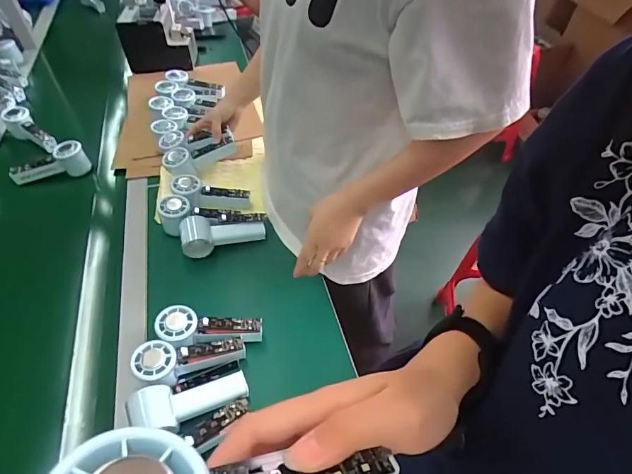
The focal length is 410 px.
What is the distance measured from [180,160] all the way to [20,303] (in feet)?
1.367

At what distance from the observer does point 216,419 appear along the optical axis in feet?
1.671

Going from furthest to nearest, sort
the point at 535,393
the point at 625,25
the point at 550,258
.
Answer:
1. the point at 625,25
2. the point at 550,258
3. the point at 535,393

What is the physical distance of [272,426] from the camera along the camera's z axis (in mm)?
197

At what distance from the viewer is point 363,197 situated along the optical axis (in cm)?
53.9

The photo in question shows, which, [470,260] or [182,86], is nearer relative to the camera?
[182,86]

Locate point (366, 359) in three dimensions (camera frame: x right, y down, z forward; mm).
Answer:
(124, 299, 1005)

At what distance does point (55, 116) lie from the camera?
134.8 cm

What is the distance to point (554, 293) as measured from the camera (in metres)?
0.232

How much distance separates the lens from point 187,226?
695mm

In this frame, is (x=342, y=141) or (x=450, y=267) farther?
(x=450, y=267)

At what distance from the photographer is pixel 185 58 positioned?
44.10 inches

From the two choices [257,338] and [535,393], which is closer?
[535,393]

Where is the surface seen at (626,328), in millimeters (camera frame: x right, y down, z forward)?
(144, 43, 192)

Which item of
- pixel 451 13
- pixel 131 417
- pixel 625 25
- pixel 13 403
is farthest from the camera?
pixel 625 25

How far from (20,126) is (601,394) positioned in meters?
1.116

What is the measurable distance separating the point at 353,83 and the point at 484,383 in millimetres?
394

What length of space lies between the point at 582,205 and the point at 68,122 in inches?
60.25

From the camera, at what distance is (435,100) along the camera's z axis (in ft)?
1.503

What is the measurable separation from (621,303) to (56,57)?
59.94 inches

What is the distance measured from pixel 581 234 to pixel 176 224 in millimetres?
639

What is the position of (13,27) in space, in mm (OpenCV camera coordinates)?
(-842, -584, 1147)

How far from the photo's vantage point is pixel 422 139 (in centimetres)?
47.6
